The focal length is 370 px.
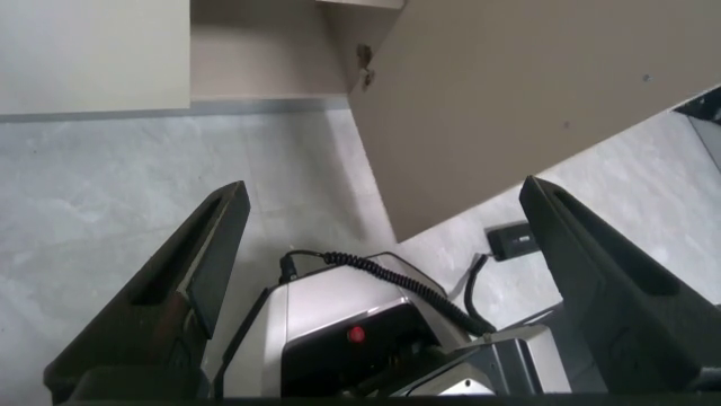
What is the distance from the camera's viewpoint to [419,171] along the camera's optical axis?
78.2cm

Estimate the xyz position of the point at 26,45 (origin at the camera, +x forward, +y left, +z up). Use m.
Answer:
(0.493, 0.445, 0.219)

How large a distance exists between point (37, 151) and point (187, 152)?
10.51 inches

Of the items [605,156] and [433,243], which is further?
[605,156]

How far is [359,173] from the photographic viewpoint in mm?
1010

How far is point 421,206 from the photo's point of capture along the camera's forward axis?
0.805 m

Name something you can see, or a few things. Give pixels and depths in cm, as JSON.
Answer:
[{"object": "door", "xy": [541, 102], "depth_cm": 52.7}]

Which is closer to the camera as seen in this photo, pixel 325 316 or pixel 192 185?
pixel 325 316

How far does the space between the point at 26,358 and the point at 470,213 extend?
41.69 inches

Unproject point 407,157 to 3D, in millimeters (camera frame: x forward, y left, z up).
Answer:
(803, -107, 111)

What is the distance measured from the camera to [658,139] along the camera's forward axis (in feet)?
5.842

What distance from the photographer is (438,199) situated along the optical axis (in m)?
0.754

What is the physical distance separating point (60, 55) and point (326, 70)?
1.728 ft

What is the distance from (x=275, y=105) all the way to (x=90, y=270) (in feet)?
1.677

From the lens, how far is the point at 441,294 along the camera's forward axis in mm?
705

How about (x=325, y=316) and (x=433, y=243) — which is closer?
(x=325, y=316)

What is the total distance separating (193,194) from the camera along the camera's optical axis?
811mm

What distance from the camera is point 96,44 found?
0.527 metres
